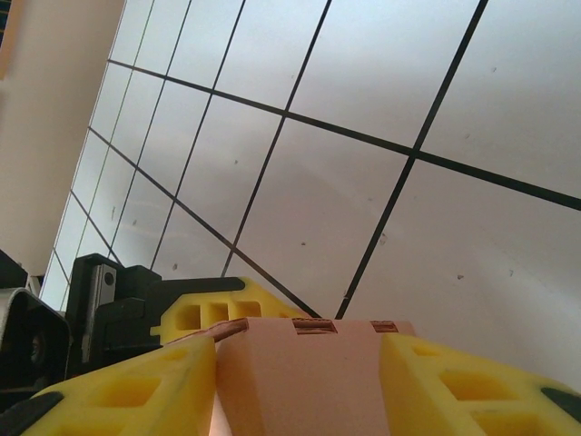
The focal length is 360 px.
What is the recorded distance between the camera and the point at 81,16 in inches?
20.28

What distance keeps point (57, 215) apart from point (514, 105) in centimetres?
65.0

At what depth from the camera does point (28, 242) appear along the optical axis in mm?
582

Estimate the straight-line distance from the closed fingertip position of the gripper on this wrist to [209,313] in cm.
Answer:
6.3

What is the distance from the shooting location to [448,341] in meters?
0.15

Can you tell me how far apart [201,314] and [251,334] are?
2.03 inches

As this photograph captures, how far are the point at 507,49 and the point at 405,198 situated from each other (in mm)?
75

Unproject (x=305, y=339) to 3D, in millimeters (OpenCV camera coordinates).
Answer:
(5, 36, 109)

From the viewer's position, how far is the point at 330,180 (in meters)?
0.21

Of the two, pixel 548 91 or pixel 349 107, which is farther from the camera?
pixel 349 107

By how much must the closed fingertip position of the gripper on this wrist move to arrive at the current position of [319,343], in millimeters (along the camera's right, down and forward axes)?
(7, 3, 17)

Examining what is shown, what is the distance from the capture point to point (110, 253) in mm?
407

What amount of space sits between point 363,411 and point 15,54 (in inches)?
24.64

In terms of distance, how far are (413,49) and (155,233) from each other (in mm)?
267

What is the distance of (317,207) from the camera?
8.27 inches

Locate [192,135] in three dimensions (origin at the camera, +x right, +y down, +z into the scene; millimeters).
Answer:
(-87, -76, 319)

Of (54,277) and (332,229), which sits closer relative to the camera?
(332,229)

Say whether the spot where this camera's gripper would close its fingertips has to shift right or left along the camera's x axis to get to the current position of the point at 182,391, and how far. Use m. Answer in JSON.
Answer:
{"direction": "left", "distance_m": 0.023}

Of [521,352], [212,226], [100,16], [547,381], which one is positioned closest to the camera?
[547,381]

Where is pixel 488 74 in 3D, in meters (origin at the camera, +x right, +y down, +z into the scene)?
(0.086, -0.064, 0.155)

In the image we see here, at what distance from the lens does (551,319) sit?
0.421 feet

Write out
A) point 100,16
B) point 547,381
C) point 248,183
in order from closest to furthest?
1. point 547,381
2. point 248,183
3. point 100,16

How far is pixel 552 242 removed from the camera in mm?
131

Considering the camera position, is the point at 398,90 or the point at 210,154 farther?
the point at 210,154

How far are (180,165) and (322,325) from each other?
0.25 metres

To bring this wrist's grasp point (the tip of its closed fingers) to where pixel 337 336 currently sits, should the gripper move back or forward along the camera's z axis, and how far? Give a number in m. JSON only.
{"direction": "forward", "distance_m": 0.023}

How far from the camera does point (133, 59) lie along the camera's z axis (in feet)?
1.45
